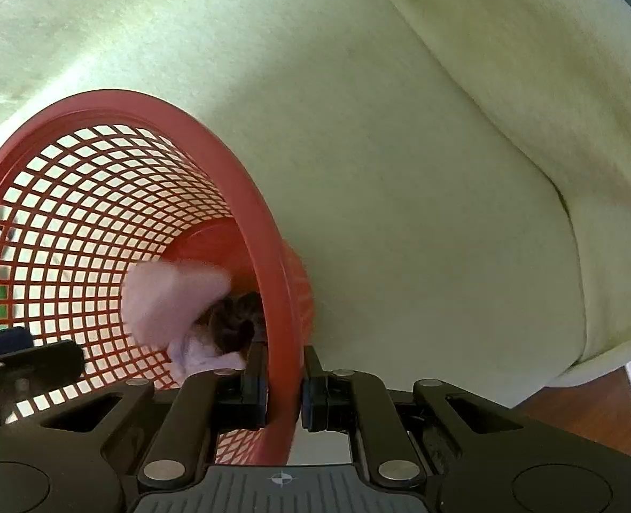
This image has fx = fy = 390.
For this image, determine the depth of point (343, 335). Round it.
32 centimeters
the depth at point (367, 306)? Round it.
32 centimeters
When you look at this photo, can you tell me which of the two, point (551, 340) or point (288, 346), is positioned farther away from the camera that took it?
Point (551, 340)
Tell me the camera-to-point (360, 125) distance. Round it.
33 centimeters
